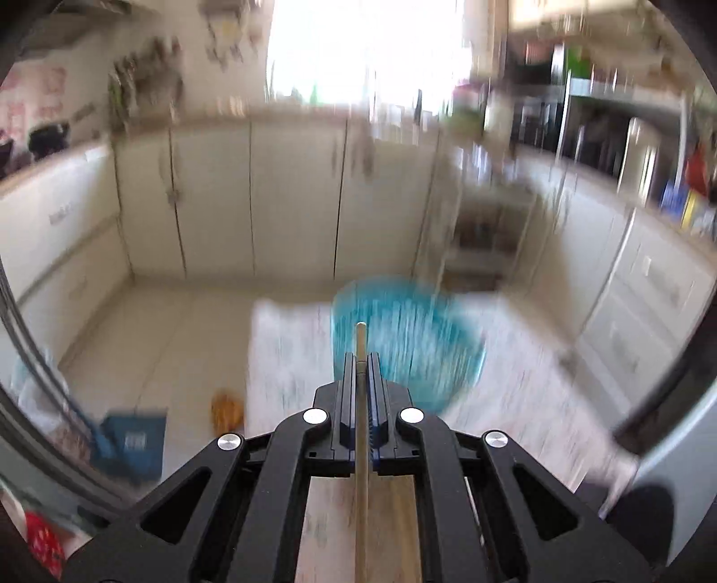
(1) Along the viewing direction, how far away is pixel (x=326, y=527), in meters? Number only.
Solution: 0.197
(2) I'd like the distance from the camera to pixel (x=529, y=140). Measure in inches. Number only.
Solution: 40.5
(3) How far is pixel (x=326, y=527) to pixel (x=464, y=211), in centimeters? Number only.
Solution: 116.8
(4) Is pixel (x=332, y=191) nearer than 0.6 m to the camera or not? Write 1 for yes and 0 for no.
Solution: 0
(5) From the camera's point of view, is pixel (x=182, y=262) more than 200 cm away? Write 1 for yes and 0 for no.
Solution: 0
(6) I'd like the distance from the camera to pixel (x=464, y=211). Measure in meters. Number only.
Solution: 1.087
